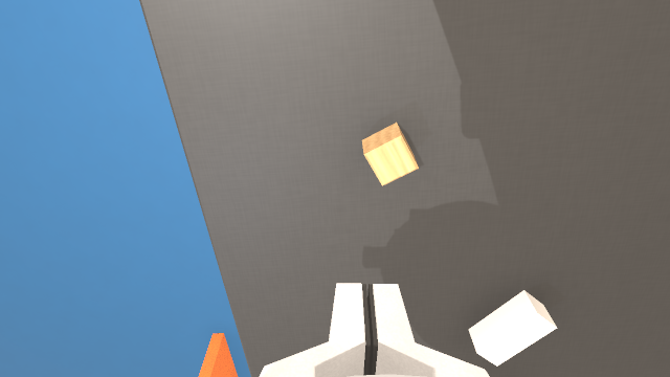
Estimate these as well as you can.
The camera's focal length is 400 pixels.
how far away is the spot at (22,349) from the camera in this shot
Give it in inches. 55.1 in.
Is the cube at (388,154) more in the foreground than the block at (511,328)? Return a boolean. True
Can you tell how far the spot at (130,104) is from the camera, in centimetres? 97.0 cm.
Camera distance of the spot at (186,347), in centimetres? 139.0 cm.
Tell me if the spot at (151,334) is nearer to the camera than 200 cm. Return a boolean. True
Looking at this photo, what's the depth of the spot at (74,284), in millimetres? 1253 mm.
